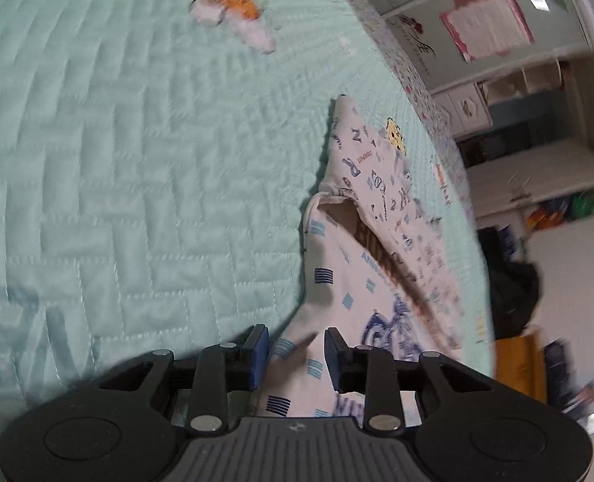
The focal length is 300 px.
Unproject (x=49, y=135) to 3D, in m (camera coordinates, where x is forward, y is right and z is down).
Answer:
(0.084, -0.097, -0.044)

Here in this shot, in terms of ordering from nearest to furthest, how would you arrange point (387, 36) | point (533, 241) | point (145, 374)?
point (145, 374), point (387, 36), point (533, 241)

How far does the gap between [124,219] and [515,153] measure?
12.865 feet

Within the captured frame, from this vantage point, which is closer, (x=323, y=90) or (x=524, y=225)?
(x=323, y=90)

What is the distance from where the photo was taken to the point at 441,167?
0.760 metres

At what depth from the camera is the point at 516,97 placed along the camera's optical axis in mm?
2131

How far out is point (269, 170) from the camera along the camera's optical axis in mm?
184

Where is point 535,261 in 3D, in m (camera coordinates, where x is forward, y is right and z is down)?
(1.913, 1.946, 0.127)

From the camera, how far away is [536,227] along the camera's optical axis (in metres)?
2.139

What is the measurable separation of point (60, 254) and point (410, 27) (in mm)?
2464

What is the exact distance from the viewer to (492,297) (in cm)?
133.8

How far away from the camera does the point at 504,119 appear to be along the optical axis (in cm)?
281.5

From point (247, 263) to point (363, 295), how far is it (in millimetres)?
105

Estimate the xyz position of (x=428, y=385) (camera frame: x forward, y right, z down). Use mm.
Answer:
(78, 40, 43)

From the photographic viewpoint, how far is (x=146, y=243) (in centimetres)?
11.1

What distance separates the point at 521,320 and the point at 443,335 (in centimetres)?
145.8

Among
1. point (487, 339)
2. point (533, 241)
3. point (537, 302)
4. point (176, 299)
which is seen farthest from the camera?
point (533, 241)

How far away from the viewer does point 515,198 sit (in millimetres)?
2255

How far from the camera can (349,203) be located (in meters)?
0.235

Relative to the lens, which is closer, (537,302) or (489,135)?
(537,302)

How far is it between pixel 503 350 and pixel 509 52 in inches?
81.97

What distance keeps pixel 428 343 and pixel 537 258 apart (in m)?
2.424
